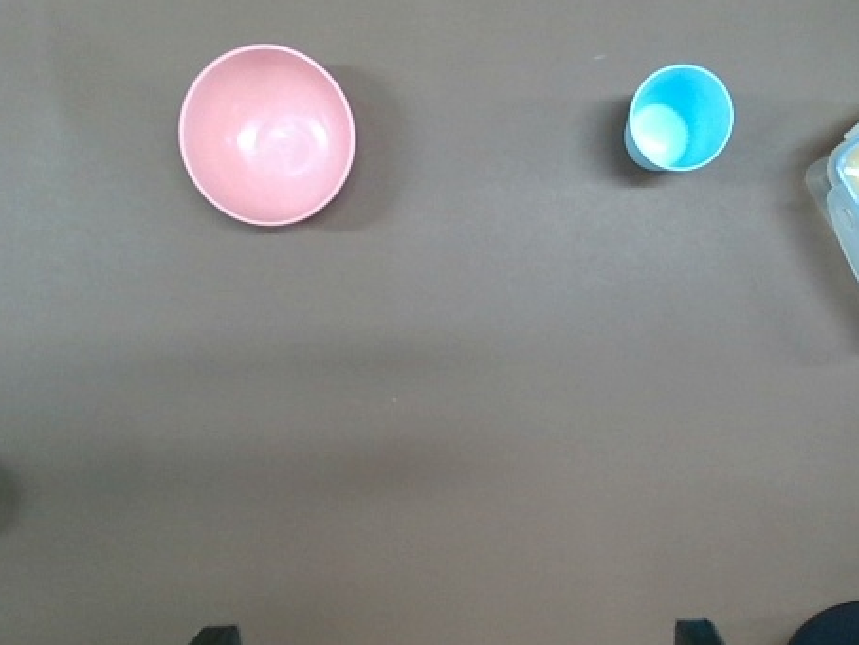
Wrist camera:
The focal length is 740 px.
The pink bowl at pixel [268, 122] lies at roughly 594 mm from the camera.
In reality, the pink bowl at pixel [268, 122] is 132 mm wide.
